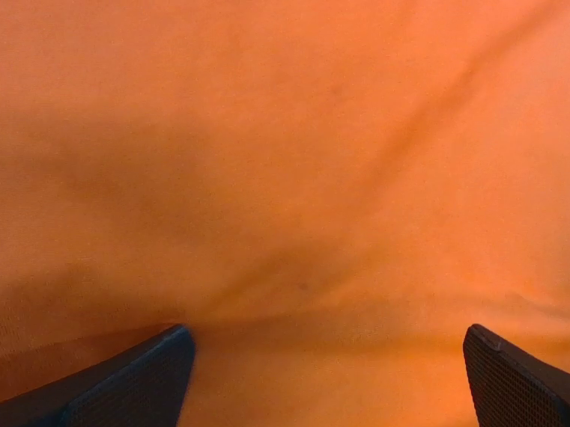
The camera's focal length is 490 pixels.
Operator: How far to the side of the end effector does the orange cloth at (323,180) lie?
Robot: 0.2 cm left
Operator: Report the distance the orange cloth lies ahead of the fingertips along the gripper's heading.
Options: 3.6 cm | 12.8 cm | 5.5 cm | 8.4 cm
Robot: 5.5 cm
